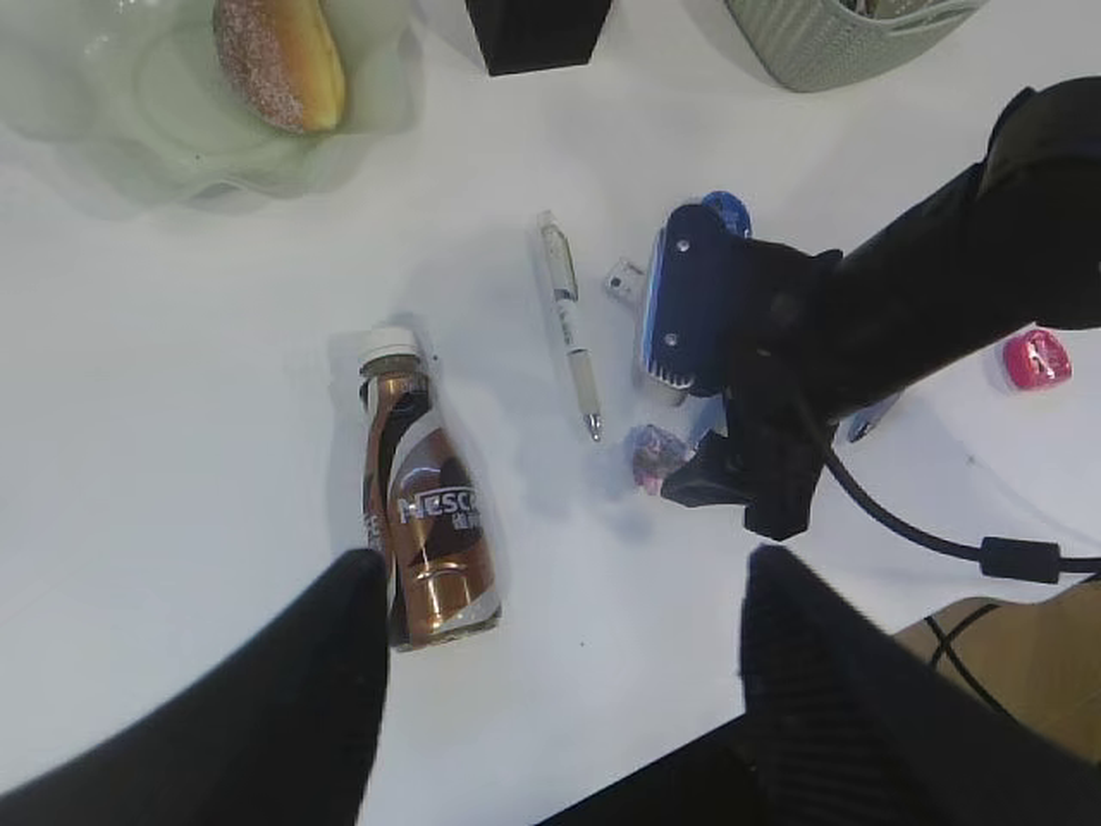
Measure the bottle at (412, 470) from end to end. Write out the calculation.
Actual size ≈ 16.6 cm
Opposite edges: (382, 327), (448, 640)
Size in the image = √((448 − 382)² + (640 − 327)²) = 320 px
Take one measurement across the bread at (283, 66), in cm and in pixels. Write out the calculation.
Actual size ≈ 6.5 cm
Opposite edges: (222, 66), (339, 66)
Size in the image = 339 − 222 = 117 px
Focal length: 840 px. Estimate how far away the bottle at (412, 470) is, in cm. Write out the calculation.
Depth = focal length × actual size / size in the image = 840 × 16.6 / 320 = 43.6 cm
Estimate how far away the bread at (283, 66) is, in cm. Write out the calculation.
Depth = focal length × actual size / size in the image = 840 × 6.5 / 117 = 46.7 cm
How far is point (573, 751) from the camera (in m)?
0.448
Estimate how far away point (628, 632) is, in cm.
47.2
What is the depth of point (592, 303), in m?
0.527
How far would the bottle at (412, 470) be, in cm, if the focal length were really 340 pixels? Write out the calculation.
Depth = focal length × actual size / size in the image = 340 × 16.6 / 320 = 17.6 cm
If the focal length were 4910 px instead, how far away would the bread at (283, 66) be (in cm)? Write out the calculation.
Depth = focal length × actual size / size in the image = 4910 × 6.5 / 117 = 272.8 cm
